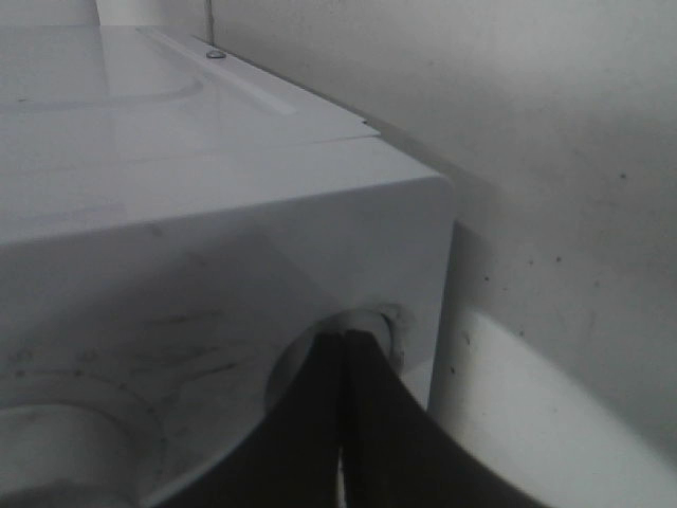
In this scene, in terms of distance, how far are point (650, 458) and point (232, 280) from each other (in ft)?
0.294

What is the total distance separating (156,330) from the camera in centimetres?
9.5

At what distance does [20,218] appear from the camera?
0.279 ft

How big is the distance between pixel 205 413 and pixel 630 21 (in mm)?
109

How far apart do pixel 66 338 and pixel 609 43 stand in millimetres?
110

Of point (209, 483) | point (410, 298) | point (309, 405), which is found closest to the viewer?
point (209, 483)

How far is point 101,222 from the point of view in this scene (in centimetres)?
8.6

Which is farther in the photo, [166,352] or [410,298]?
[410,298]

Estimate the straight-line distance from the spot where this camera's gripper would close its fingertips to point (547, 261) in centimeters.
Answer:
5.4

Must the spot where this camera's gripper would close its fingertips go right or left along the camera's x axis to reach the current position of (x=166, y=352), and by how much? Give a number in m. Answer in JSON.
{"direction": "left", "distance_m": 0.032}

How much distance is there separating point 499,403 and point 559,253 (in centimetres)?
4.9

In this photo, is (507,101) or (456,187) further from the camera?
(456,187)

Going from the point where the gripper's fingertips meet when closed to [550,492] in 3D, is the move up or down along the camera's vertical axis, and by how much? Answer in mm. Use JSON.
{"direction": "down", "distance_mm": 33}

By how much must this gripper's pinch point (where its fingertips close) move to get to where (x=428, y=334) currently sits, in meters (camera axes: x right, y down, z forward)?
(0.022, -0.006, 0.011)

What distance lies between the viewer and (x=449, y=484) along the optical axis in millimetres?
64

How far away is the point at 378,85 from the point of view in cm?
17.4

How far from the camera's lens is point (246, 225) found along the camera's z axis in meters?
0.096

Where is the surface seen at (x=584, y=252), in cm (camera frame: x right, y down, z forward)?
(5.2, 0.4, 11.2)

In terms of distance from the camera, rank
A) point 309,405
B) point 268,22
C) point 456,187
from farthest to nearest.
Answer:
point 268,22 > point 456,187 > point 309,405

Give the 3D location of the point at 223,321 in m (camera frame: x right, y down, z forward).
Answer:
(-0.022, 0.017, 0.101)

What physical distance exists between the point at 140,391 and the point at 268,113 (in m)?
0.087

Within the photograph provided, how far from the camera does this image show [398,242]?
11.5 centimetres

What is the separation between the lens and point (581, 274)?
0.374 ft

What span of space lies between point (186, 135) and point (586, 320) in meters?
0.101

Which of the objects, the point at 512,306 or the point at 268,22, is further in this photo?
the point at 268,22

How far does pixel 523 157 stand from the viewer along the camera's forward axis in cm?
12.3

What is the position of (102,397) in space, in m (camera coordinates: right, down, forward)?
(-0.042, 0.029, 0.094)
